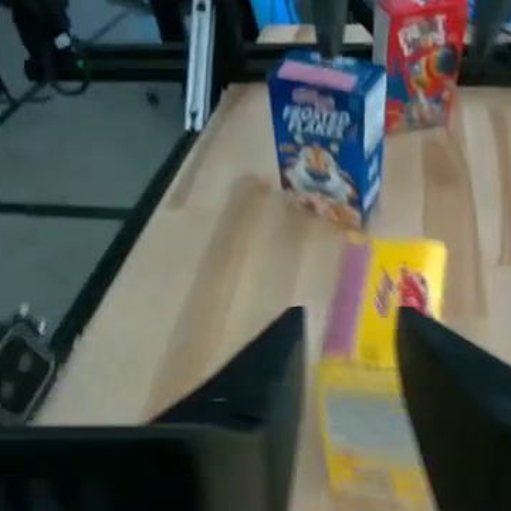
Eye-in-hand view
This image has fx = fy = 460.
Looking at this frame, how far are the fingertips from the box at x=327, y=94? around 22.5 cm
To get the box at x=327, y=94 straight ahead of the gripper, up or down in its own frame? up
